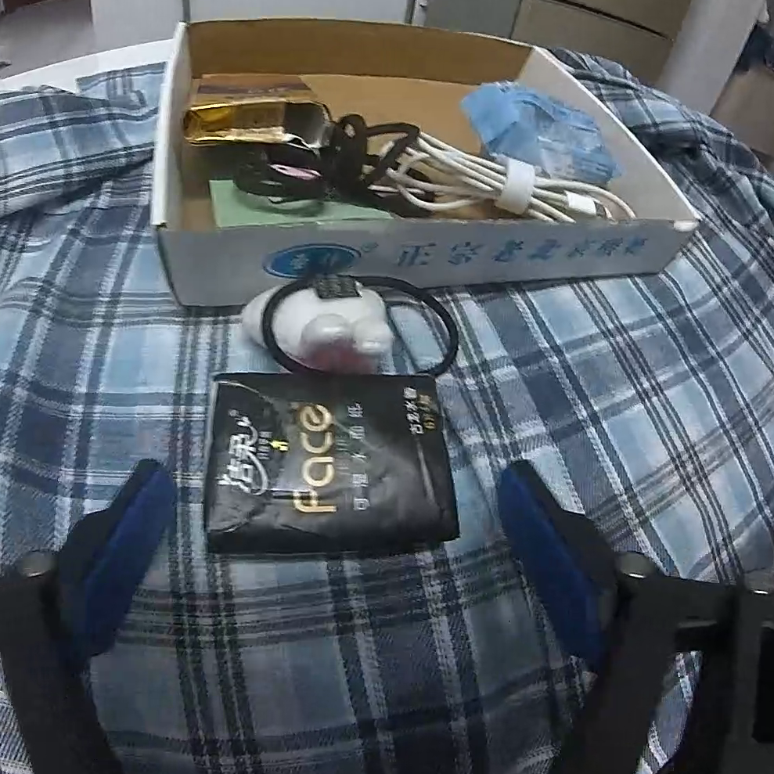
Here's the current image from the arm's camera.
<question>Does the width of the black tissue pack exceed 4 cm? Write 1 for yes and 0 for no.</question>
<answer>1</answer>
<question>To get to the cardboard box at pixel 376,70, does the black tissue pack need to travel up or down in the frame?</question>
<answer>Up.</answer>
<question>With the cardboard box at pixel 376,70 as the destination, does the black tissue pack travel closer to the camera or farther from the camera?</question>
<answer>Farther.</answer>
